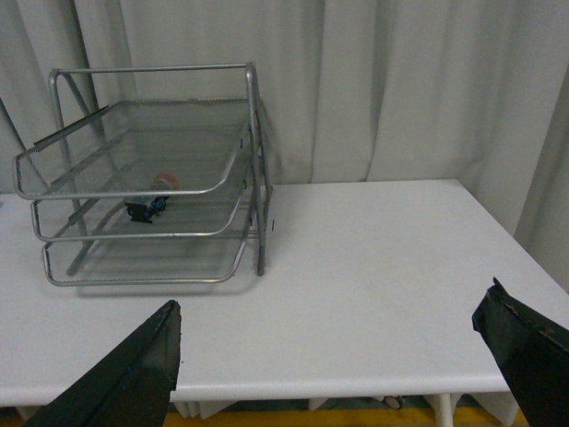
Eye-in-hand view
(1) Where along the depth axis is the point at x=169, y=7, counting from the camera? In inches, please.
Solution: 22.6 in
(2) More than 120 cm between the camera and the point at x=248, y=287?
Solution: nope
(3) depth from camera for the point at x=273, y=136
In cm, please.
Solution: 71.1 cm
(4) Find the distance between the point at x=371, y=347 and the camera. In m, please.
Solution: 0.412 m
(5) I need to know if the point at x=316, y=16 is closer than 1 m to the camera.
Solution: yep
